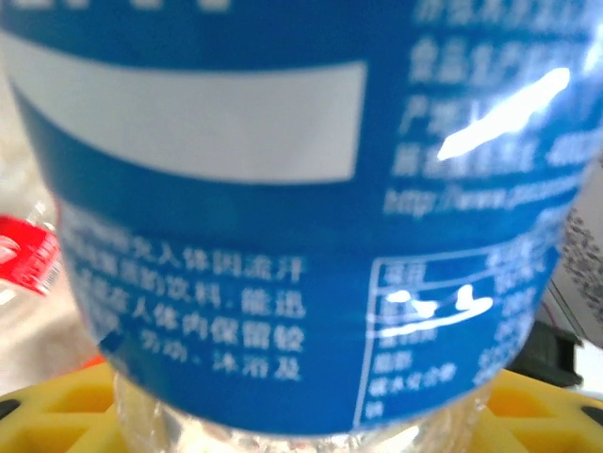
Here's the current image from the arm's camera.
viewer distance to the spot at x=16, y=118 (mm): 353
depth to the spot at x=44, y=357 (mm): 316
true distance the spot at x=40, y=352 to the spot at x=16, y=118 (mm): 222
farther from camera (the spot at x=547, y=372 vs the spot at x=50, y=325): spot at x=547, y=372
